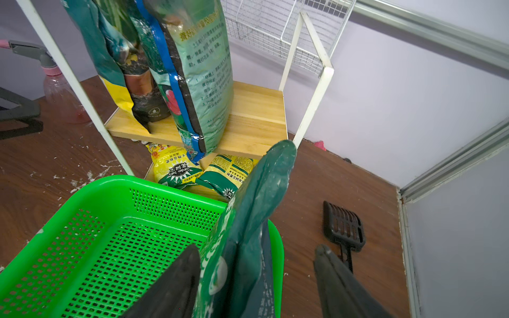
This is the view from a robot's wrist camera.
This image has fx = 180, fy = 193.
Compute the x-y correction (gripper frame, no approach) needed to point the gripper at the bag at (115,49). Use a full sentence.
The gripper is lined up with the bag at (115,49) once it moves 14.7cm left and 9.7cm up.
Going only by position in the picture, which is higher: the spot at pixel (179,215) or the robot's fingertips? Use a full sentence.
In the picture, the spot at pixel (179,215) appears higher than the robot's fingertips.
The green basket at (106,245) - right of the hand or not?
No.
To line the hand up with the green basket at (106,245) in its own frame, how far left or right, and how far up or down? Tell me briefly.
Go 28.7cm left and 21.0cm down.
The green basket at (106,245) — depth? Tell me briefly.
The depth of the green basket at (106,245) is 34.1cm.
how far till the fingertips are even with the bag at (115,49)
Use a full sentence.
The along-axis distance from the fingertips to the bag at (115,49) works out to 14.6cm.
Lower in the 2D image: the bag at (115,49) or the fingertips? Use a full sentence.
The fingertips are lower in the 2D image.
